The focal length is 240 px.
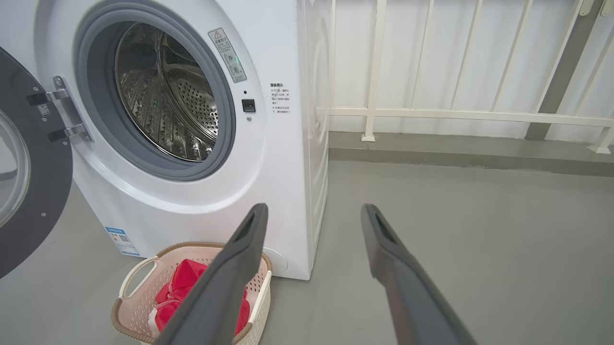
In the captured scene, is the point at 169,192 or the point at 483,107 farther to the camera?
the point at 483,107

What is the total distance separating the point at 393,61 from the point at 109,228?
48.92 inches

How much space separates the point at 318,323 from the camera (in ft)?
1.661

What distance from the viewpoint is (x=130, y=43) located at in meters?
0.502

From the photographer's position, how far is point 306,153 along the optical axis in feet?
1.402

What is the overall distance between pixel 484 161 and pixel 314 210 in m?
0.961

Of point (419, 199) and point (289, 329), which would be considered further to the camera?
point (419, 199)

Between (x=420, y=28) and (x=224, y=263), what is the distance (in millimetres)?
1259

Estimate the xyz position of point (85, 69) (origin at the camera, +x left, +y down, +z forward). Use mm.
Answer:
(401, -191, 418)

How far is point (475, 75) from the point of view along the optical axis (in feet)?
3.445

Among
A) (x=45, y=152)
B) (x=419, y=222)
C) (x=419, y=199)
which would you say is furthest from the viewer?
(x=419, y=199)

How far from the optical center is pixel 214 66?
37.6cm

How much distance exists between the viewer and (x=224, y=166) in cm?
47.8

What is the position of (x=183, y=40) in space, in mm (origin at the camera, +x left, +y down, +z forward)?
(189, -206, 362)

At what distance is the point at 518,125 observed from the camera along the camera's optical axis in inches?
46.77

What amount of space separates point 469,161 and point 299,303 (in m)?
1.015

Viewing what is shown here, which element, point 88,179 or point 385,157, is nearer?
point 88,179

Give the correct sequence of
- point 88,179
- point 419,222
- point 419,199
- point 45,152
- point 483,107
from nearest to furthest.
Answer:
point 45,152 < point 88,179 < point 419,222 < point 419,199 < point 483,107

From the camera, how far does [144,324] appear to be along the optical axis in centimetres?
47.3

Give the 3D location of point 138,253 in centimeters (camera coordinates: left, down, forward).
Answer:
(47.3, 23.0, 66.8)

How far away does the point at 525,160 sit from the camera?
102.4 centimetres

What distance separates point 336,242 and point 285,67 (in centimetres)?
53.4

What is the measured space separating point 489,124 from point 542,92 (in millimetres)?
247
